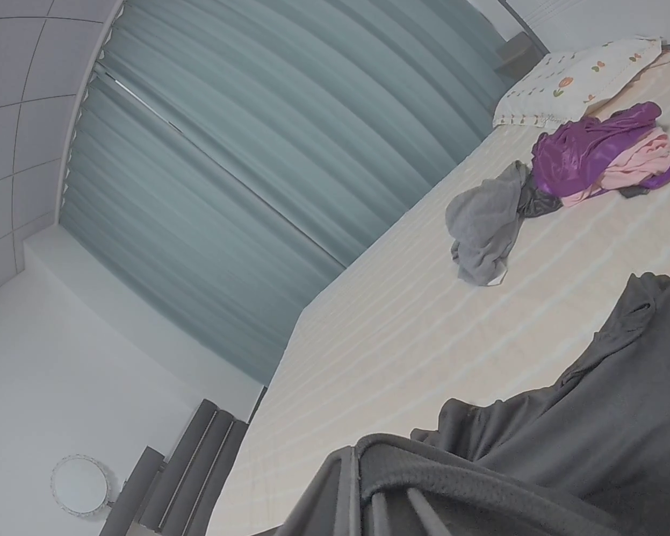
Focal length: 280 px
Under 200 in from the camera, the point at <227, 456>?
yes
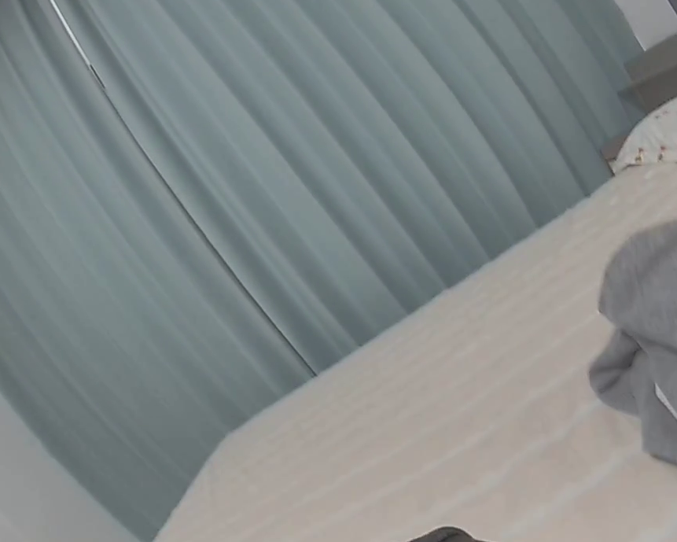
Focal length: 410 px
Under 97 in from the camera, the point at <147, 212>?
yes
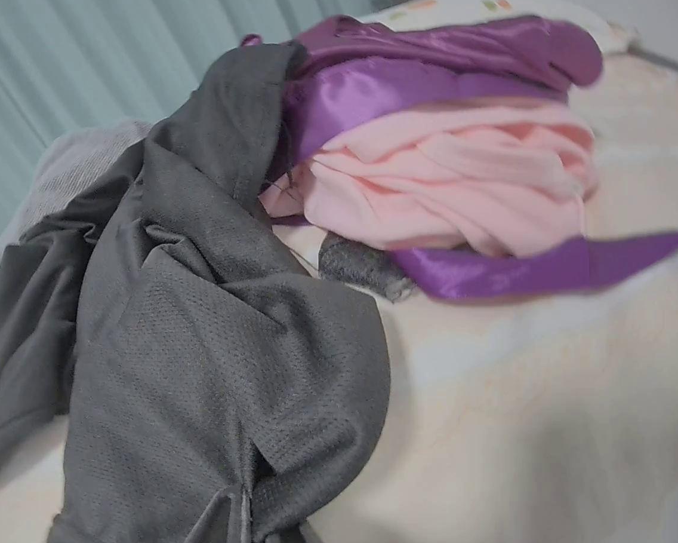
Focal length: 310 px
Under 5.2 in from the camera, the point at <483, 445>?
yes
